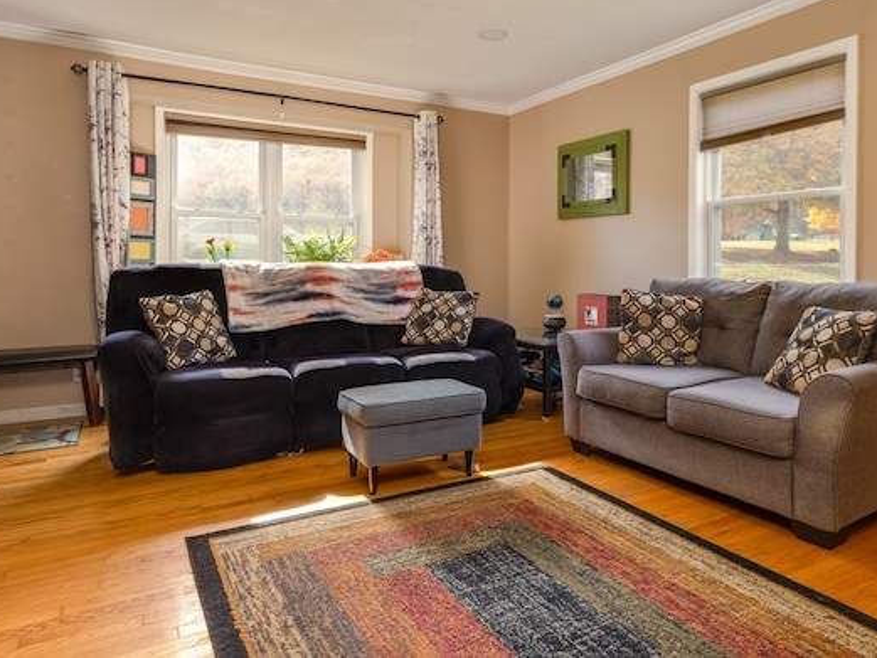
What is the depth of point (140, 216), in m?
4.36
